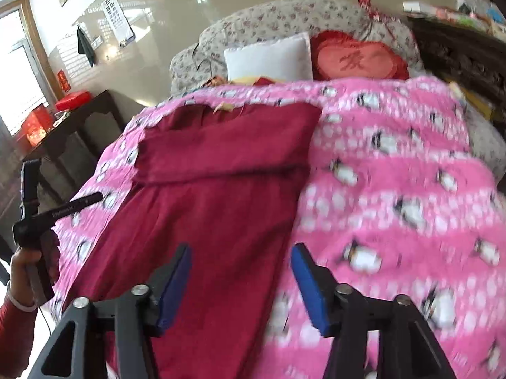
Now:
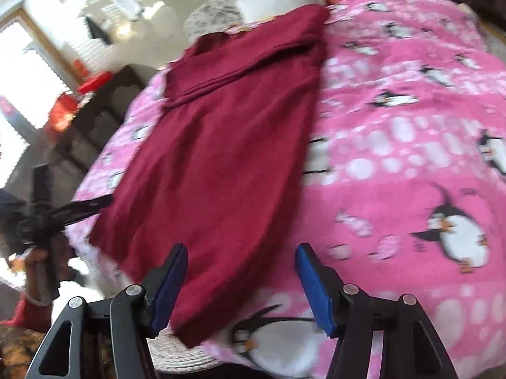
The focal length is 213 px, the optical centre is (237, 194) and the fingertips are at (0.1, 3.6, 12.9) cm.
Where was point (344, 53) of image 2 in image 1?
[325, 180]
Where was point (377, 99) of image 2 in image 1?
[344, 251]
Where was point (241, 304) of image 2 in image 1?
out of view
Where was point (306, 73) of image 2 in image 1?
[282, 207]
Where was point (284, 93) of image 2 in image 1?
[257, 230]
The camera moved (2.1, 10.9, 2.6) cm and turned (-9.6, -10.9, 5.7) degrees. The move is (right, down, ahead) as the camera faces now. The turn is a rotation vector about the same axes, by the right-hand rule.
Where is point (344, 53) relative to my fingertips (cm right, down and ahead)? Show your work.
Same point in image 1: (325, 180)
Lens distortion: too large to triangulate
Depth ≈ 20.5 cm
Right of the camera ≈ 13.9 cm
Down from the camera ≈ -18.2 cm
Offset = (right, down, depth) − fingertips = (13.9, -18.2, 20.5) − (0.1, 3.6, 12.9) = (13.8, -21.8, 7.6) cm
Between the fingers? no
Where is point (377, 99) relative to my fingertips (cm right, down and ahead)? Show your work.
Same point in image 1: (344, 251)
Lens distortion: too large to triangulate
Depth ≈ 15.9 cm
Right of the camera ≈ 13.6 cm
Down from the camera ≈ -9.2 cm
Offset = (right, down, depth) − fingertips = (13.6, -9.2, 15.9) − (0.1, 3.6, 12.9) = (13.5, -12.8, 3.0) cm
Between the fingers? no
